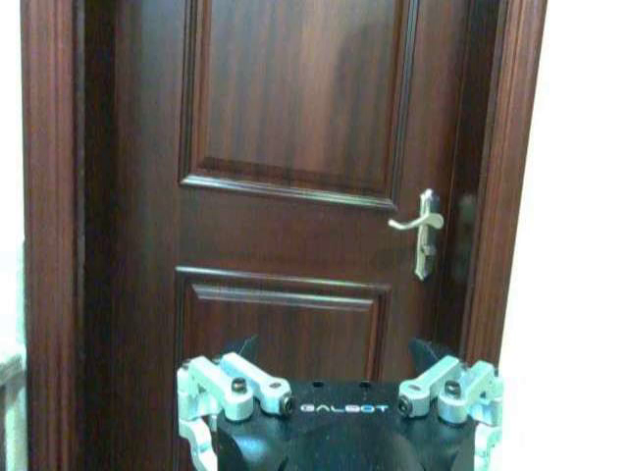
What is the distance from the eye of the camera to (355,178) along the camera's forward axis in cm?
68.6

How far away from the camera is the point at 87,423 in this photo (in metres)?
0.58

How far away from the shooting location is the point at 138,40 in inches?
23.66

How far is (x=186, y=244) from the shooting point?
65.6 cm

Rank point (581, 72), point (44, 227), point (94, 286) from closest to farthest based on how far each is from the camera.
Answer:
point (44, 227) < point (94, 286) < point (581, 72)

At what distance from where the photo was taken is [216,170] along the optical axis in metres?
0.65

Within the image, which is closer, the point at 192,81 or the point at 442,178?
the point at 192,81

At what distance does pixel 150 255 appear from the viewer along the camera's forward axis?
2.130 ft

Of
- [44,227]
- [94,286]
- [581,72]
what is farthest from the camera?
[581,72]

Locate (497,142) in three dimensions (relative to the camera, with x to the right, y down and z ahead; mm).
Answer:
(335, -134, 598)

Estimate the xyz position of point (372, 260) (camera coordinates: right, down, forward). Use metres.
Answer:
(0.119, 0.036, 0.710)

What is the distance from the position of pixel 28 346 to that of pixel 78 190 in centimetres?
21.3

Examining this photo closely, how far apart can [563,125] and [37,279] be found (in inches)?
38.64

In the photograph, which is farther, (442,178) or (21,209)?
(442,178)

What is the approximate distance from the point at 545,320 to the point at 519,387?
4.71 inches

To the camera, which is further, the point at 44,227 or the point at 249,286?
the point at 249,286

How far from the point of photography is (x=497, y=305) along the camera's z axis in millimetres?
616

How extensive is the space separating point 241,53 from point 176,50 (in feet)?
0.41

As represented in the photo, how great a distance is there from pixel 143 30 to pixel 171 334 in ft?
1.47

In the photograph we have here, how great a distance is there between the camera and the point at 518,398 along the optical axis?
687 mm

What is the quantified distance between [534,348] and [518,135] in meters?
0.34

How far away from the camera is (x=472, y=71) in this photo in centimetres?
65.8

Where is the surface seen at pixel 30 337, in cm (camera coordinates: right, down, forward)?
(-47.8, 12.3, 53.2)
